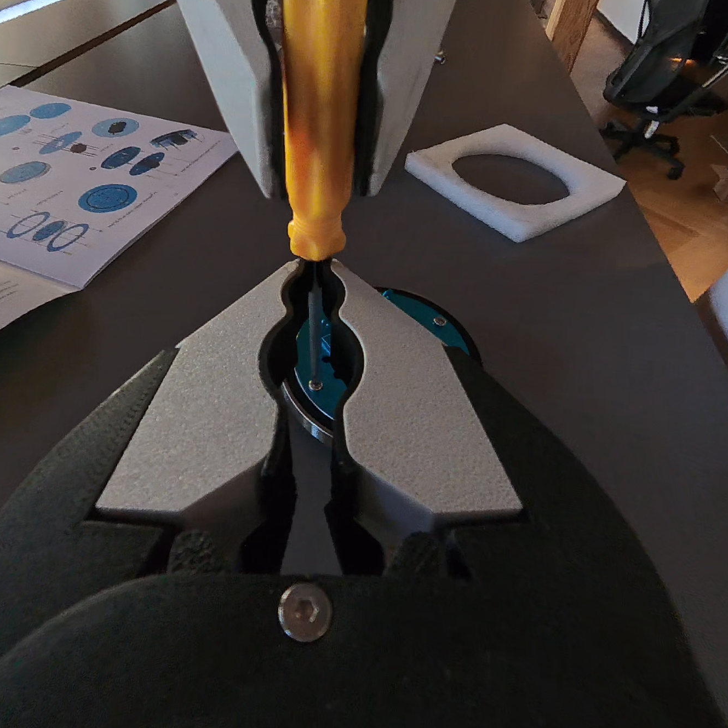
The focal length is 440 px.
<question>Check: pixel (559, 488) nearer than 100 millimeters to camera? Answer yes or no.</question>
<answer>Yes.</answer>
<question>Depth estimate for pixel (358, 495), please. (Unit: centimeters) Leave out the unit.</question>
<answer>7.5</answer>
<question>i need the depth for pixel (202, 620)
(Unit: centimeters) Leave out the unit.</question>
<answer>5.2</answer>
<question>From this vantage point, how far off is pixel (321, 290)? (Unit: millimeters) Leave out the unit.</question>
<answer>136</answer>
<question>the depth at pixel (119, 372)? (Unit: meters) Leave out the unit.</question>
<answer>0.205</answer>
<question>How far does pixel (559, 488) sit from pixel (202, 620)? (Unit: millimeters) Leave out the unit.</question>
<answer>53</answer>
